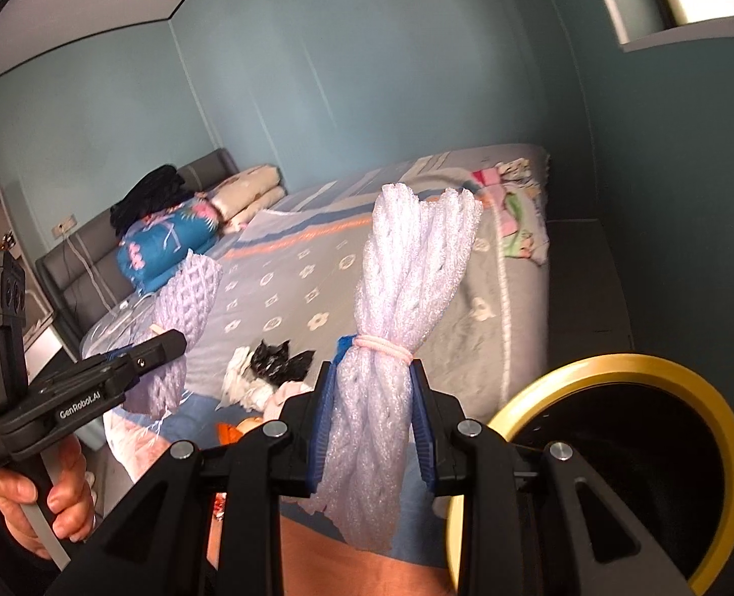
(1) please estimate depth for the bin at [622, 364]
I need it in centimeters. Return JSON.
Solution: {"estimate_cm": 21.1}
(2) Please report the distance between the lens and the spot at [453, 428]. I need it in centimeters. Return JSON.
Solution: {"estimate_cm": 8.2}
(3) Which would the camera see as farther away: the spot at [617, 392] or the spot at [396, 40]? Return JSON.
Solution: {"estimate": "spot at [396, 40]"}
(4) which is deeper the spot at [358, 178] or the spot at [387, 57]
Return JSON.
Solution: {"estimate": "spot at [358, 178]"}
